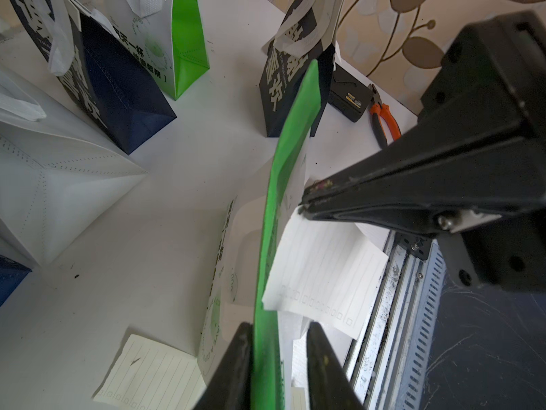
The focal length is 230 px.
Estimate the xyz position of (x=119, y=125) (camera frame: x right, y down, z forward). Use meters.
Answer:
(-0.201, -0.098, 0.307)

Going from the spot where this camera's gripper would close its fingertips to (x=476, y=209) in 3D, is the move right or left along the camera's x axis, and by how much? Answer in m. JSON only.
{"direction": "right", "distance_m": 0.076}

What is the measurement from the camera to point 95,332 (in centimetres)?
27.9

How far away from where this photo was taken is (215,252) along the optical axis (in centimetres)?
34.1

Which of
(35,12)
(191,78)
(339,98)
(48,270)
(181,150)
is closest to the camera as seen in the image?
(35,12)

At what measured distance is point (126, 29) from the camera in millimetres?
347

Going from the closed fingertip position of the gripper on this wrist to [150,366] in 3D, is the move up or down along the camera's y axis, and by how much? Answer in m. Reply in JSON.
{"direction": "down", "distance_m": 0.130}

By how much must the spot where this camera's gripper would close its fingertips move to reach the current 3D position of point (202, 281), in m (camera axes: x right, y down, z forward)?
(-0.101, 0.050, 0.229)

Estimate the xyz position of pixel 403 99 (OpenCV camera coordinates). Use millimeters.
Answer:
(369, -279, 630)

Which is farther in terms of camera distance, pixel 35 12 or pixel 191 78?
pixel 191 78

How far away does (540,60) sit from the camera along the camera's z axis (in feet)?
0.274

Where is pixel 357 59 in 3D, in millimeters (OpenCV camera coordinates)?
(235, -376, 622)

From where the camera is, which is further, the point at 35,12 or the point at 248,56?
the point at 248,56

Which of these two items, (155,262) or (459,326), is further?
(459,326)

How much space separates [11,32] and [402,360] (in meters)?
0.787

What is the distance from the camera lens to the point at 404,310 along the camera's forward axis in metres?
0.381

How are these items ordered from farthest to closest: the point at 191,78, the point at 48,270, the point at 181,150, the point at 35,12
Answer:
the point at 191,78, the point at 181,150, the point at 48,270, the point at 35,12

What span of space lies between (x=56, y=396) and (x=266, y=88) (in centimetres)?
47.8

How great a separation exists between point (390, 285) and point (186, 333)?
1.087 feet

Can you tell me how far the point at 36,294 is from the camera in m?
0.278

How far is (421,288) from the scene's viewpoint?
0.402m

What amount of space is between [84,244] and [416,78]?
0.761 m

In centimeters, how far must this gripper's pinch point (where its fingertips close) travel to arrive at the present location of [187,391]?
26.7

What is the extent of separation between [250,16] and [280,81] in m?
0.284

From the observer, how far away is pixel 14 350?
0.258m

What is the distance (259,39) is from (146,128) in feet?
1.082

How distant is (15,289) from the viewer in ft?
0.903
